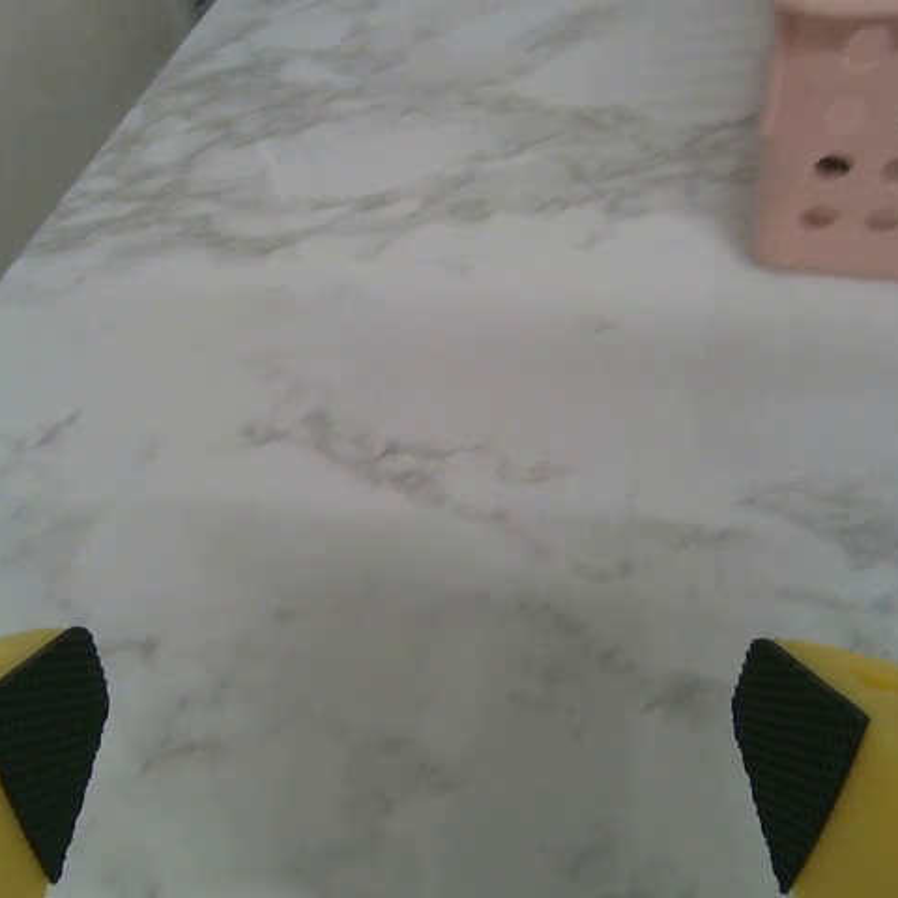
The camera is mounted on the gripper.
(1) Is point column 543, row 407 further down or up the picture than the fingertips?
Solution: Point column 543, row 407 is further up in the picture.
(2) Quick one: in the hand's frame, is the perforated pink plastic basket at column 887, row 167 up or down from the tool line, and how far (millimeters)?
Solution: The gripper should go 47 mm up.
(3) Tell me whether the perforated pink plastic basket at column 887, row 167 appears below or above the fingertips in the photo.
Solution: The perforated pink plastic basket at column 887, row 167 appears above the fingertips in the photo.
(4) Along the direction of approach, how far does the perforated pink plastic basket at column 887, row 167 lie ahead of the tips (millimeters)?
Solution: I'd say 116 mm.
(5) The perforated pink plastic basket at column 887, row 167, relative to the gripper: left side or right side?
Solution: That's right.
